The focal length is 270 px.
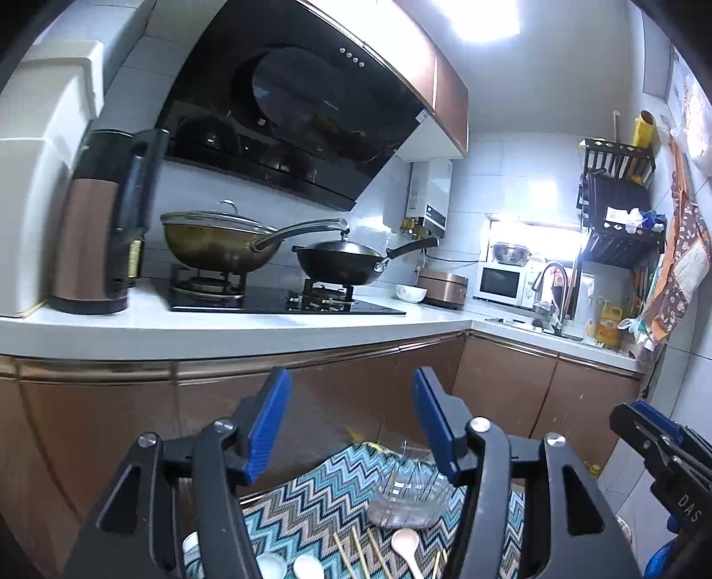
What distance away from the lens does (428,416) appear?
9.6 cm

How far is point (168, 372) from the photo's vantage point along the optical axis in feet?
0.995

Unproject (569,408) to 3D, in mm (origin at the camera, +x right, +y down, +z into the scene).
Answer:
(920, 459, 812)

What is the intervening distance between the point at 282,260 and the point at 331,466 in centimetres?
78.6

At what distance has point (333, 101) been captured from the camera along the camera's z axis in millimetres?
671

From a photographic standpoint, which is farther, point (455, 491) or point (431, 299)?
point (431, 299)

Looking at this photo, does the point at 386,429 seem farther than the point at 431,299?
No

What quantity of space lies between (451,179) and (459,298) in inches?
36.39

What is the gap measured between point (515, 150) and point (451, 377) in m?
1.603

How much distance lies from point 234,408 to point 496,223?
1.838 metres

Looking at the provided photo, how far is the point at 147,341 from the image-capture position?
0.893 ft

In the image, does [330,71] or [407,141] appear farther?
[407,141]

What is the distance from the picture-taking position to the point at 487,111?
135.7 cm

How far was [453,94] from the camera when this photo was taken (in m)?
1.048

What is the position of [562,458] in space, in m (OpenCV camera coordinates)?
(0.065, 0.049, 0.055)

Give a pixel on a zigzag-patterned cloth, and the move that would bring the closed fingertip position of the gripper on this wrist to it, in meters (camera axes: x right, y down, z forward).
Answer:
(312, 499), offset (-0.080, 0.362, 0.303)

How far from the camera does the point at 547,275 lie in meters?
1.323

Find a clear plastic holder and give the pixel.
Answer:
[407,501]

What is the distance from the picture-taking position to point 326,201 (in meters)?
1.112
